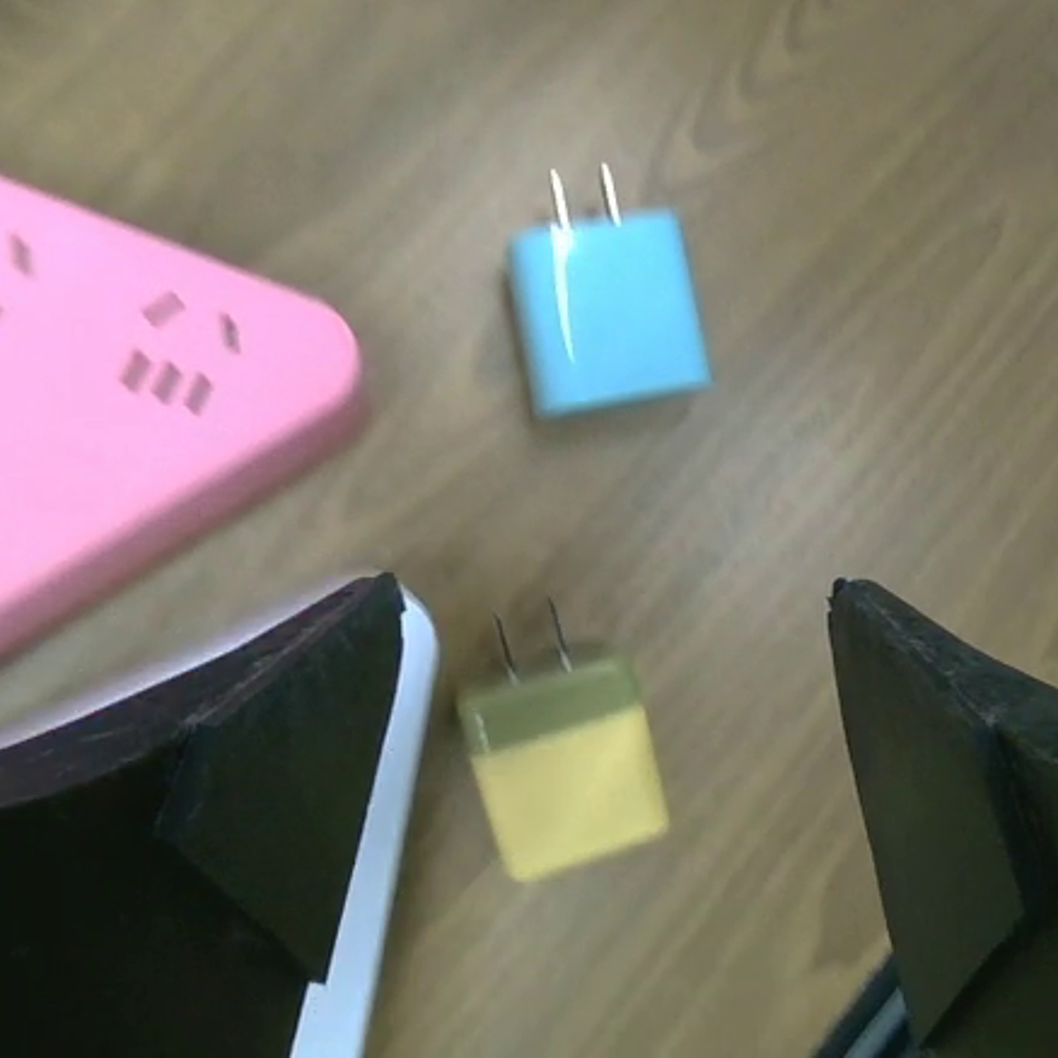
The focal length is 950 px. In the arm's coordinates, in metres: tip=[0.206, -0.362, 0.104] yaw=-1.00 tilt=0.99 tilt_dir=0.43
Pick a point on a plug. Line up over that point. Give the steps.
Plug: at (605, 298)
Where the gripper would land: (553, 586)
Gap right in the picture: about 0.009 m
Gap up in the picture: about 0.066 m
Picture right, in the arm's axes = (cos(yaw), sin(yaw)) = (cos(-1.00), sin(-1.00)) = (0.540, -0.841)
Picture up, in the arm's axes = (-sin(yaw), cos(yaw)) = (0.841, 0.540)
Move = gap right * picture right + gap up * picture up = 0.009 * (0.540, -0.841) + 0.066 * (0.841, 0.540) = (0.060, 0.028) m
Goal = tip + move = (0.206, -0.362) + (0.060, 0.028) = (0.266, -0.334) m
Length of the move = sqrt(0.060^2 + 0.028^2) = 0.066 m
Lined up before the move (within 0.02 m)? 0.066 >= 0.02, so no
